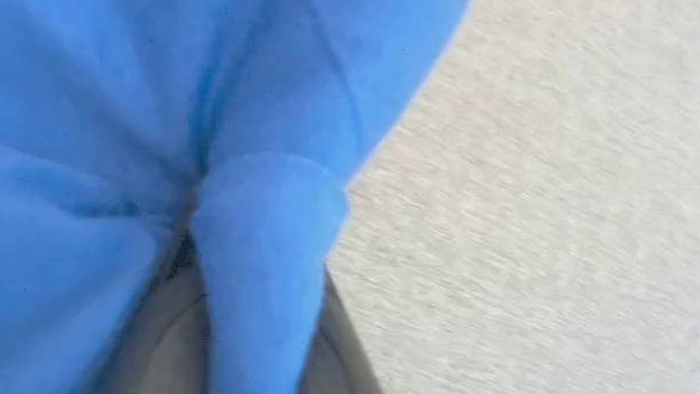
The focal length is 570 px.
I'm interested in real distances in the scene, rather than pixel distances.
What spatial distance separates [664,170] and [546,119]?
6.8cm

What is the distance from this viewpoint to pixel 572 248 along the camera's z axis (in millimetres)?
219

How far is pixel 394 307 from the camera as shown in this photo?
17.5cm

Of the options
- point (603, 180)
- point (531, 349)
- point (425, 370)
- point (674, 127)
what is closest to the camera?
point (425, 370)

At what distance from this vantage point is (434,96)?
0.624 ft

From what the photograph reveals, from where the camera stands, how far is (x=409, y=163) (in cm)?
18.1

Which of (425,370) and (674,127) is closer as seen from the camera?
(425,370)

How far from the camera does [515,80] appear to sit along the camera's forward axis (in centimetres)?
21.2

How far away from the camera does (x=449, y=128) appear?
19.2cm

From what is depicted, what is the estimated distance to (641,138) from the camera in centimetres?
25.0

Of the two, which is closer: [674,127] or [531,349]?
[531,349]

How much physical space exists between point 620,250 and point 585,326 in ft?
0.111

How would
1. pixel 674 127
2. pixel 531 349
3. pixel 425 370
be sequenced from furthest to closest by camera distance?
pixel 674 127
pixel 531 349
pixel 425 370

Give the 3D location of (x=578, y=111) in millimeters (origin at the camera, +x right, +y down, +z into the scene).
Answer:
(81, -32, 229)

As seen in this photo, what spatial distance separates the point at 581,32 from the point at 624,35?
2.7 centimetres

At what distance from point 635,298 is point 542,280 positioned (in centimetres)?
4.9

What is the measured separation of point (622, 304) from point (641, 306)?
0.011 meters

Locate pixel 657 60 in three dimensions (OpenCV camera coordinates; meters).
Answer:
(0.125, -0.057, 0.263)

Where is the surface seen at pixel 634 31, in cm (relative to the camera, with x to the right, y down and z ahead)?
(11.4, -6.8, 25.7)

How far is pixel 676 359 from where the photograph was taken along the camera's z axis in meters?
0.248

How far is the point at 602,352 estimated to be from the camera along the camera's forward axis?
8.82 inches
